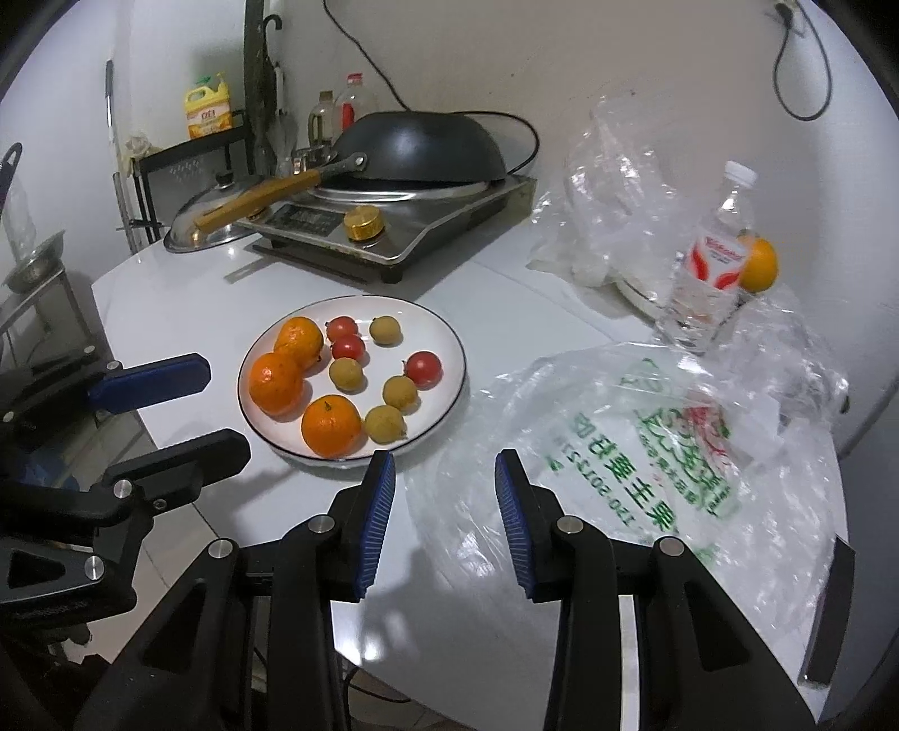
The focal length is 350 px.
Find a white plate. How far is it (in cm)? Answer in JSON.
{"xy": [422, 328], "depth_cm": 29.9}
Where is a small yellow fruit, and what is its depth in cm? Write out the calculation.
Position in the image: (385, 425)
Endpoints: (365, 430), (403, 418)
Size in pixels = √((403 - 365)² + (430 - 418)²) = 40 px
True size ≈ 2.6 cm
Distance = focal length · true size / size in pixels = 350 · 2.6 / 40 = 22.8 cm
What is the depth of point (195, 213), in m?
0.508
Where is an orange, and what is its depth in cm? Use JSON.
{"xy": [332, 422], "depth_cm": 20.3}
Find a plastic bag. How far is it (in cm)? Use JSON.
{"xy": [629, 430], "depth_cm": 25.3}
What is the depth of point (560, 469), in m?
0.230
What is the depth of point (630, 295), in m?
0.382
